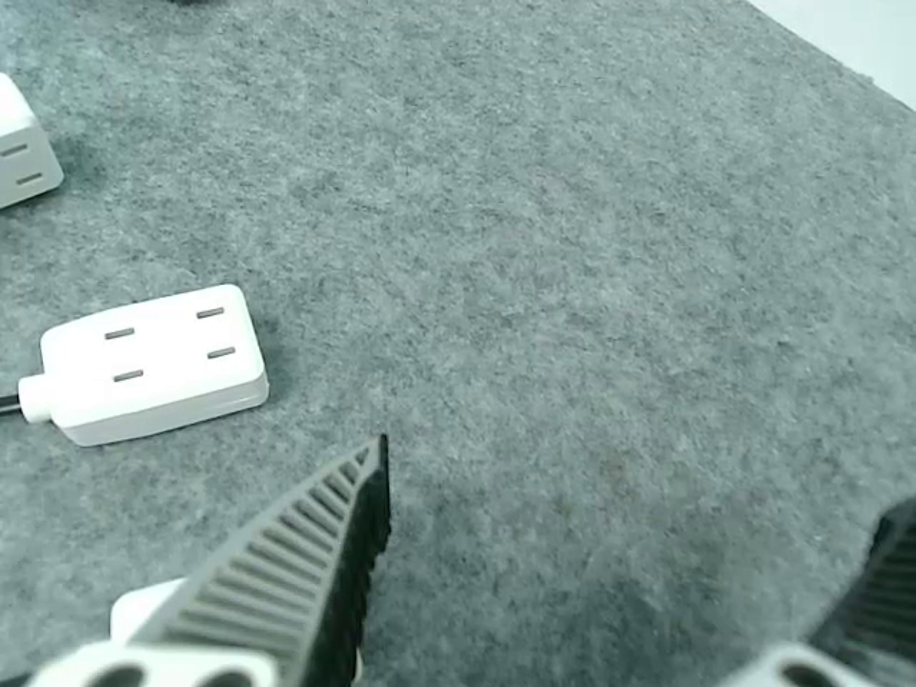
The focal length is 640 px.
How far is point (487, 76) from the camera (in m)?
0.277
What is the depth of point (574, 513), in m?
0.193
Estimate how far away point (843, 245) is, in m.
0.292
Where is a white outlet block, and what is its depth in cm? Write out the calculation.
Pixel: (150, 361)
Edge pixels: (123, 307), (154, 433)
Size in the image = sqrt((154 - 123)^2 + (433 - 307)^2) = 130 px
Actual size ≈ 3.3 cm
Distance = focal length * actual size / size in the image = 640 * 3.3 / 130 = 16.2 cm
